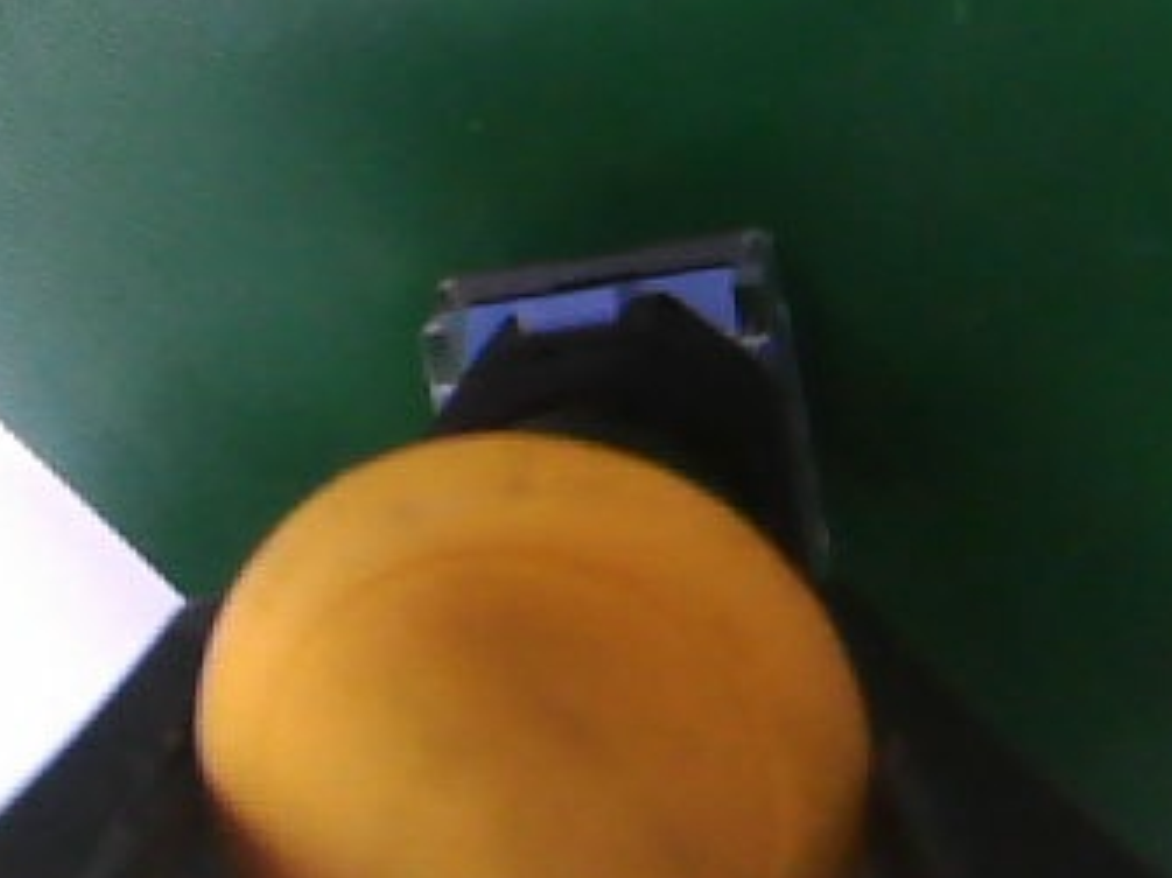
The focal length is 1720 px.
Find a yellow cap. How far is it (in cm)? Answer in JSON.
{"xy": [537, 725], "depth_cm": 8.8}
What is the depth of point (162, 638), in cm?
10.7
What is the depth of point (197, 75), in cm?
16.7
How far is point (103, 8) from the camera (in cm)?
16.7
